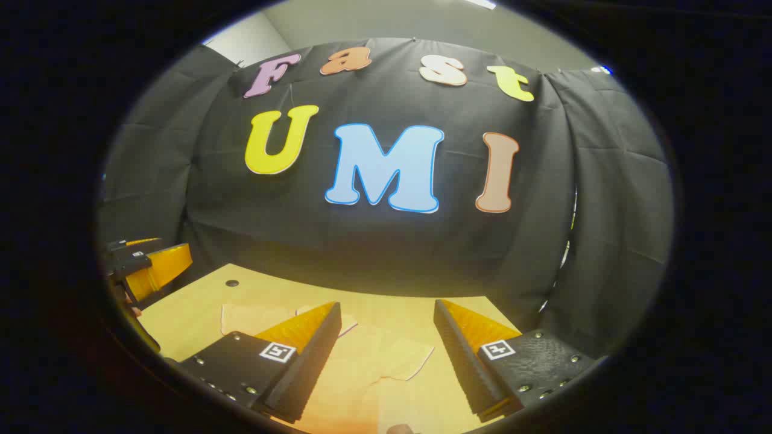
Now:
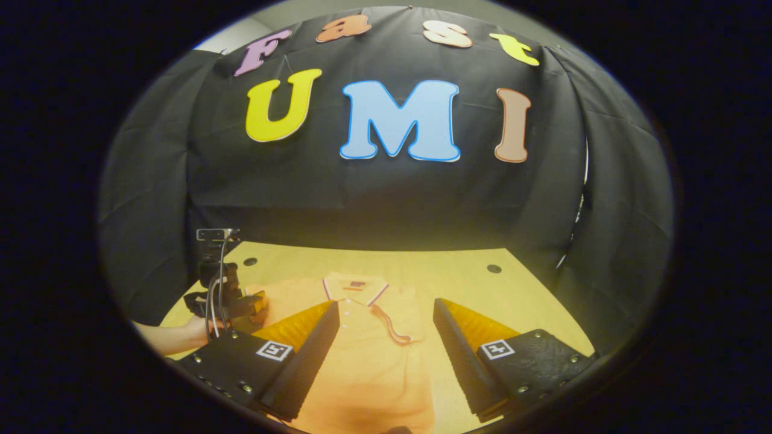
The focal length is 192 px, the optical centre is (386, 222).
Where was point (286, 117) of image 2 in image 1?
[281, 152]
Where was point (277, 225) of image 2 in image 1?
[262, 254]
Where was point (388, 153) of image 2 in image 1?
[369, 201]
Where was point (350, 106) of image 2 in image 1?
[339, 149]
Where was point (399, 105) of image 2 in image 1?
[384, 152]
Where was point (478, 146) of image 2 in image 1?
[459, 196]
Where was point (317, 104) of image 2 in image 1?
[310, 143]
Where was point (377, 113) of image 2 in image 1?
[363, 159]
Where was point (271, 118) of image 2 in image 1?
[268, 151]
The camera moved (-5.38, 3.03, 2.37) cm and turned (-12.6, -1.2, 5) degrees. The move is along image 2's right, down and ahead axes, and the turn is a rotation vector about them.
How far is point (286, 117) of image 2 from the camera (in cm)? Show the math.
Same point in image 1: (281, 152)
Lens distortion: too large to triangulate
Depth by eye: about 44.5 cm
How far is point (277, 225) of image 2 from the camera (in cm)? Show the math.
Same point in image 1: (262, 254)
Lens distortion: too large to triangulate
Depth by eye: about 60.2 cm
